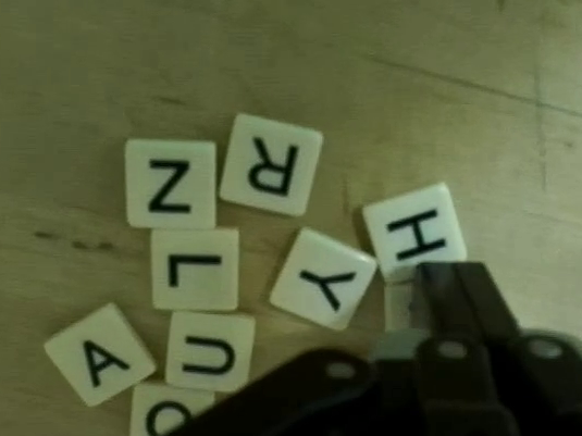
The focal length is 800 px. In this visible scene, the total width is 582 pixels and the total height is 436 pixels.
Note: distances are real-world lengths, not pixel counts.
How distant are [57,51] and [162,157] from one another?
0.030 meters

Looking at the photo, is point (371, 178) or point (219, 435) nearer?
point (219, 435)

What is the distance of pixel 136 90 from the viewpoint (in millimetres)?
167

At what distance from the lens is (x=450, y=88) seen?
16.7 cm

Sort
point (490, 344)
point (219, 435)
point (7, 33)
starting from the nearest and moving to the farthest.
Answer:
point (219, 435)
point (490, 344)
point (7, 33)

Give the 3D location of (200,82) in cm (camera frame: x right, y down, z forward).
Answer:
(-1.9, -2.8, 16.6)

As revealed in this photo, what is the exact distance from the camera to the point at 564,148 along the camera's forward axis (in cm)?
17.0

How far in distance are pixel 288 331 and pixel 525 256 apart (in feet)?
0.183

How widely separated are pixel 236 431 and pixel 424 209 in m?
0.080

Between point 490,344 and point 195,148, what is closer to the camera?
point 490,344

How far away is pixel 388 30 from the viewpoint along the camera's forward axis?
0.163m

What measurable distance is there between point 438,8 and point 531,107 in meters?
0.029

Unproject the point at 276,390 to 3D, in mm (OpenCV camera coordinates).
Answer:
(-2, 25, 114)

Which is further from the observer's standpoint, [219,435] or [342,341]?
[342,341]

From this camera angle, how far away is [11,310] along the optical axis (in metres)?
0.180

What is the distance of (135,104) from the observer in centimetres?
16.7

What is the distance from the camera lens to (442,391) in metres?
0.113

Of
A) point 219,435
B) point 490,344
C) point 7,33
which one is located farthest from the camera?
point 7,33

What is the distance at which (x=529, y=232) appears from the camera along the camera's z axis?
0.175 m

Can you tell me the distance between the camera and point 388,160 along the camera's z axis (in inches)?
6.72

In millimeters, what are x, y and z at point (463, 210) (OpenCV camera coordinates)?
(38, -2, 174)

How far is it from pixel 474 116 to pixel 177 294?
2.92 inches

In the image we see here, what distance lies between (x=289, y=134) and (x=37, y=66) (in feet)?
0.176
